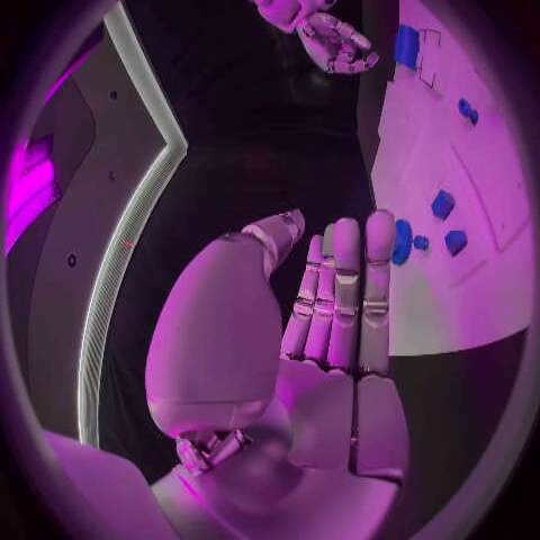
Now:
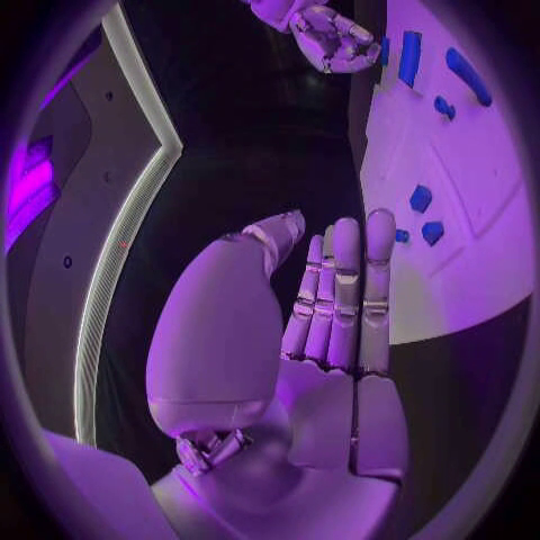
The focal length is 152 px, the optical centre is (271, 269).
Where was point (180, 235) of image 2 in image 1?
[185, 235]
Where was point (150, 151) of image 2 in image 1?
[155, 150]
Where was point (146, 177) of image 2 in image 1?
[151, 176]
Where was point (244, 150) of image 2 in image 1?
[250, 149]
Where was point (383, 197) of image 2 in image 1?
[398, 200]
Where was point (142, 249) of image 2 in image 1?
[146, 248]
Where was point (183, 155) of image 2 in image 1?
[188, 155]
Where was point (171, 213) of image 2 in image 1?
[176, 212]
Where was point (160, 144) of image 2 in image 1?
[165, 143]
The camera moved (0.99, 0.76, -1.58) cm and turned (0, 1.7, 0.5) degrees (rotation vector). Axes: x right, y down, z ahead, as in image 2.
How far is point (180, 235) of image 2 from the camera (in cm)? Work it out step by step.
Same point in image 1: (185, 235)
Lens distortion: too large to triangulate
Depth by eye ≈ 81.7 cm
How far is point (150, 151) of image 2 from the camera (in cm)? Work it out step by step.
Same point in image 1: (155, 150)
Lens distortion: too large to triangulate
Depth by eye ≈ 98.6 cm
